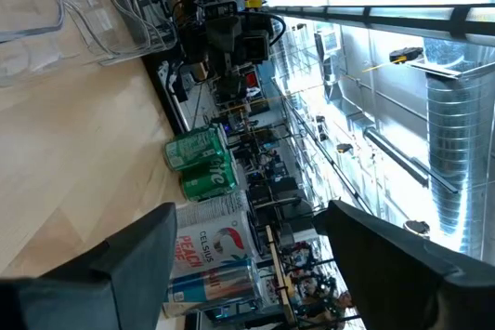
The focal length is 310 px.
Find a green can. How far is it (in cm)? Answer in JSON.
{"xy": [209, 180], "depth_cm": 66.2}
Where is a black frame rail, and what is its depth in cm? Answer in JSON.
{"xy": [479, 23], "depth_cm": 208.2}
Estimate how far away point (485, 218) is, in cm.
291.6
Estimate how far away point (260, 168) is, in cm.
450.3
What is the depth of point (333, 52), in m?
4.70
